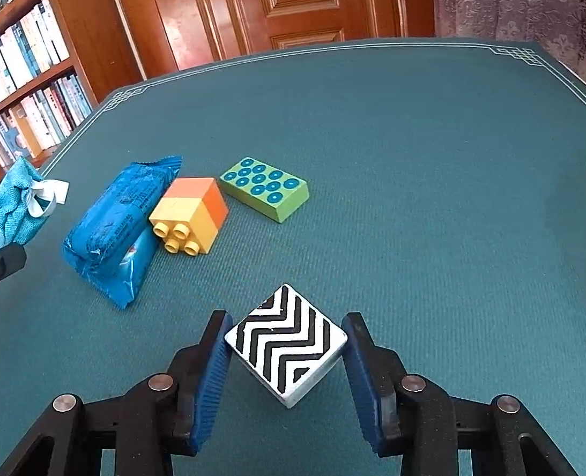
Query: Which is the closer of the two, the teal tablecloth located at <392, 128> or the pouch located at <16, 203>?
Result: The pouch, it seems.
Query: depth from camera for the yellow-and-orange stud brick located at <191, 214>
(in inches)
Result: Somewhere near 7.3 inches.
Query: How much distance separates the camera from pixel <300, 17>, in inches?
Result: Approximately 27.8 inches.
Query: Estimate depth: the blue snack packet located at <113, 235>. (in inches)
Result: That's 6.6 inches.
